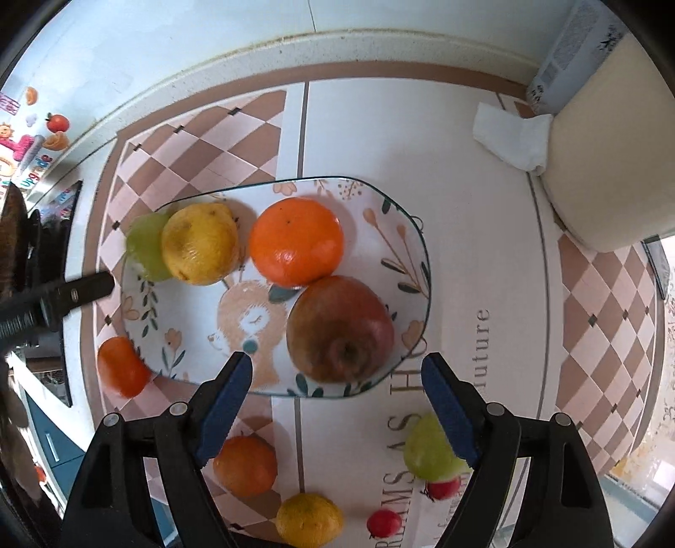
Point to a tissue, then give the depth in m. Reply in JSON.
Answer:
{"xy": [513, 141], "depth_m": 0.184}

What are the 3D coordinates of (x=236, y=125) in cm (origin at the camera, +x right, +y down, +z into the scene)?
(-10.8, -17.5, 22.9)

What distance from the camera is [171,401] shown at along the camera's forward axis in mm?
209

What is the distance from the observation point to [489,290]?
0.616 feet

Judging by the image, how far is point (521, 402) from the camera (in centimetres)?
17.4

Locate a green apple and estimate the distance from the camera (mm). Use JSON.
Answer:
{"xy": [144, 249], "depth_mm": 164}

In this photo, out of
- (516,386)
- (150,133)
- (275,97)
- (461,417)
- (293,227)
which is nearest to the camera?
(461,417)

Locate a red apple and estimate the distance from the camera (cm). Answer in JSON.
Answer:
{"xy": [340, 329], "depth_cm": 13.0}

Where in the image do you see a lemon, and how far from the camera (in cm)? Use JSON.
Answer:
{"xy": [201, 245], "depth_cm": 15.1}

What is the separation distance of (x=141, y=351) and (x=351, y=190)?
0.761ft

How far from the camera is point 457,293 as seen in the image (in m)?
0.191

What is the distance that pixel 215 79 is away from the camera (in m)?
0.225

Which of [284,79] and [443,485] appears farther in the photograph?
[284,79]

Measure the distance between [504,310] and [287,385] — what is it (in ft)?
0.600

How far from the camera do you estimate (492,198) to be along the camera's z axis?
0.635 ft

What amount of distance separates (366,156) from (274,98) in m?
0.135

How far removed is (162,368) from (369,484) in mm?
211

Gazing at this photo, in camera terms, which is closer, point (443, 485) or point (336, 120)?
point (443, 485)

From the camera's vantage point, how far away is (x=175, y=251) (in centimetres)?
15.0

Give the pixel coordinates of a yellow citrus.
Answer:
[310, 521]

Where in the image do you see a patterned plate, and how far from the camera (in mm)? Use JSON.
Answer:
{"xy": [190, 337], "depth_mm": 203}

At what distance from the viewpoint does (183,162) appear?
0.764 ft

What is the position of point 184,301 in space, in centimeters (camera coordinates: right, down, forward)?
(-13.6, 1.4, 20.7)
